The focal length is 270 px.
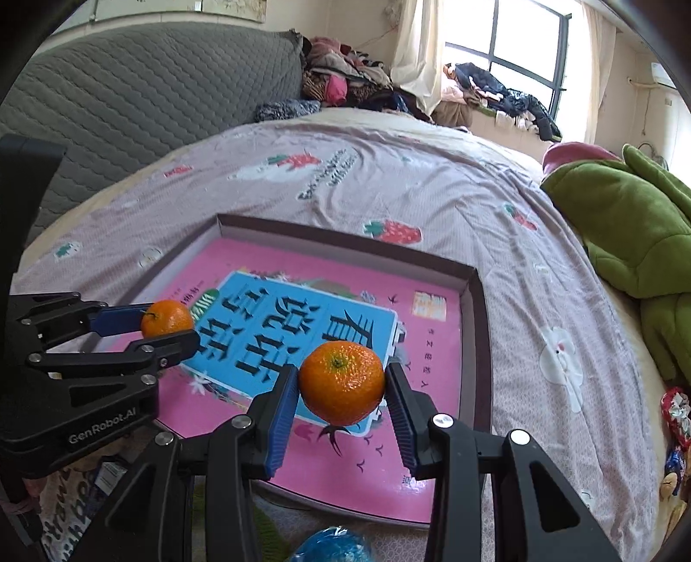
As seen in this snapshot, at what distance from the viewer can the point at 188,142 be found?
27.52 inches

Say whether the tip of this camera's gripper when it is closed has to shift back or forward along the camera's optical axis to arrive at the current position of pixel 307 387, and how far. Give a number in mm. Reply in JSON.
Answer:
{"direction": "back", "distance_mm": 22}

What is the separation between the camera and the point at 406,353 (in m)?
0.196

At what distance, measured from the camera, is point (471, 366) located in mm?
180

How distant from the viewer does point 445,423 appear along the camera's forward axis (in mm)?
71

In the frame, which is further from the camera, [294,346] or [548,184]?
[548,184]

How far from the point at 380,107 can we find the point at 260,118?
885mm

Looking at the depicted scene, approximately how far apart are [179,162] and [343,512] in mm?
720

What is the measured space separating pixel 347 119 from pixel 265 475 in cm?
122.0

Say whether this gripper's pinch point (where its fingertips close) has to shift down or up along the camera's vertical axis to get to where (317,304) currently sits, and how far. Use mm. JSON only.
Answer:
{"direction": "up", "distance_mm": 35}

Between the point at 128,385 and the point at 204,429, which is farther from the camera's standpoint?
the point at 204,429

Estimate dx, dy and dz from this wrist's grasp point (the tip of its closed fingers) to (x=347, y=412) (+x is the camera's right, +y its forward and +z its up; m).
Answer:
(0.001, -0.027, -0.008)

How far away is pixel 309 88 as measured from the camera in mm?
1244

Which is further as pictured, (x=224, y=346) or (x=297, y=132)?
(x=297, y=132)

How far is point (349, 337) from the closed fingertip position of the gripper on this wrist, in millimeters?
77

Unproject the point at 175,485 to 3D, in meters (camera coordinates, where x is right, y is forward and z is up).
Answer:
(-0.045, 0.048, -0.049)

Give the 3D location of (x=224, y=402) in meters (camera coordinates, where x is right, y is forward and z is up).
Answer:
(-0.080, 0.158, -0.067)

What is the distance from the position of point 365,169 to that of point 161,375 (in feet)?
1.498

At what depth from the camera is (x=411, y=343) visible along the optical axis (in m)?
0.204

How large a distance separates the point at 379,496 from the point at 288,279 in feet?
0.649

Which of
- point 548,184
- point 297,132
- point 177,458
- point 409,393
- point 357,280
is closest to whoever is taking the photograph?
point 177,458

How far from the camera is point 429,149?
0.605m

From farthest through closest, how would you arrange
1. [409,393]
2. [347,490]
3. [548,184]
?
[548,184] → [347,490] → [409,393]

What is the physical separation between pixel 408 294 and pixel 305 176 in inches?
11.85

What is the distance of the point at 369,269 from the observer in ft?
0.859

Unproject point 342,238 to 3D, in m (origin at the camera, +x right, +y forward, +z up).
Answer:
(-0.001, 0.262, 0.064)

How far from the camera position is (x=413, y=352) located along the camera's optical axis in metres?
0.197
